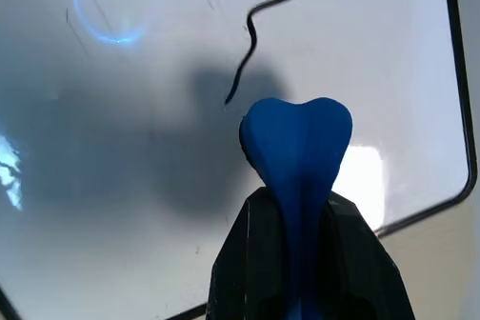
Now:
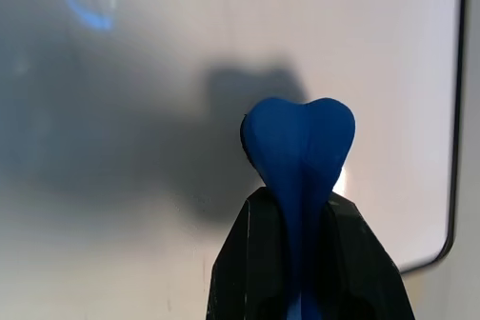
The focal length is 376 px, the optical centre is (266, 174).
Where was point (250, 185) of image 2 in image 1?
hidden
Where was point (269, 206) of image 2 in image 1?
on the gripper
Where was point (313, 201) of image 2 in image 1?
on the gripper
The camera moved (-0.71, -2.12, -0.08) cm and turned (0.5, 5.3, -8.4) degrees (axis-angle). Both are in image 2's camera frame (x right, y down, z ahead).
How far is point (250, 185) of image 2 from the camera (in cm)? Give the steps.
In image 1: hidden, so can't triangulate
Depth by eye: about 14.7 cm
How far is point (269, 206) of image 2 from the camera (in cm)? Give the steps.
In image 1: it moves with the camera, so can't triangulate
Depth by eye: about 10.4 cm
